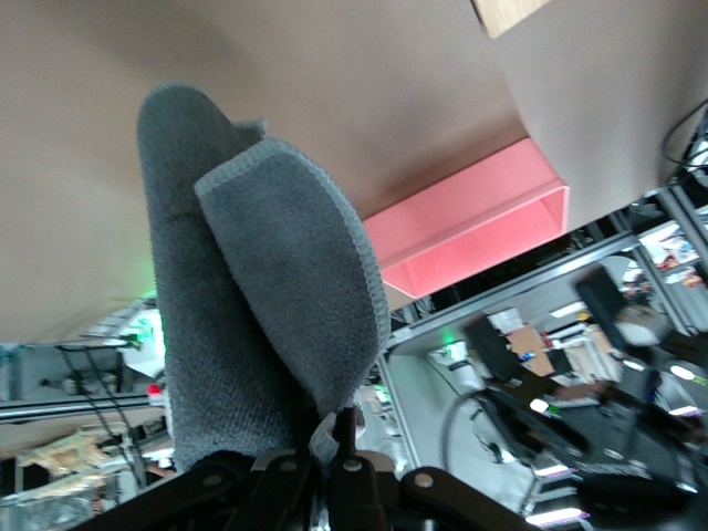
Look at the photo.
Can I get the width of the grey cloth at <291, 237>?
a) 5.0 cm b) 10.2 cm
a
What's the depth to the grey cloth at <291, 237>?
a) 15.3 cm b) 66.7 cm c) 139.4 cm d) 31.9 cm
a
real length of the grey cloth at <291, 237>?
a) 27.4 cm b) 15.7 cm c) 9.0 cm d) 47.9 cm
c
